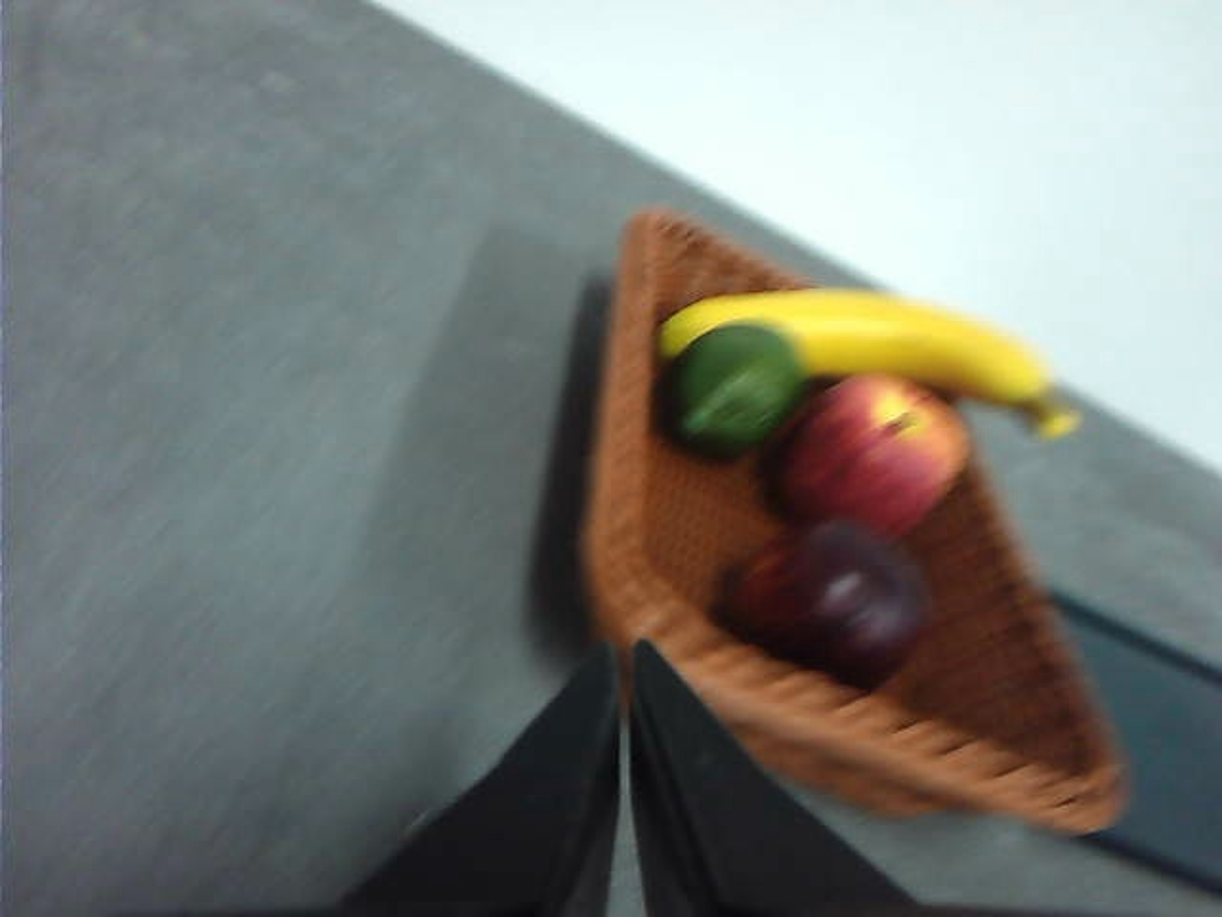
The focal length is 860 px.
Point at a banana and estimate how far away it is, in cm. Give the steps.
Pixel: (879, 339)
Endpoints: (687, 307), (1050, 383)
Span in the image = sqrt((1050 - 687)^2 + (383 - 307)^2) = 371 px
Physical span: about 17.4 cm
Distance from the camera = focal length * physical span / span in the image = 860 * 17.4 / 371 = 40.3 cm
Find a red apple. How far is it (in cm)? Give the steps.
Pixel: (871, 447)
Endpoints: (795, 438), (958, 470)
Span in the image = sqrt((958 - 795)^2 + (470 - 438)^2) = 166 px
Physical span: about 6.8 cm
Distance from the camera = focal length * physical span / span in the image = 860 * 6.8 / 166 = 35.2 cm
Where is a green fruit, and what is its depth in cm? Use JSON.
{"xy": [732, 383], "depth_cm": 36.5}
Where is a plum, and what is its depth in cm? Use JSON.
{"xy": [833, 598], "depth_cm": 28.1}
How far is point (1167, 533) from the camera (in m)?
0.659
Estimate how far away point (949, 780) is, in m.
0.246
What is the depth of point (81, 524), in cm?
23.5
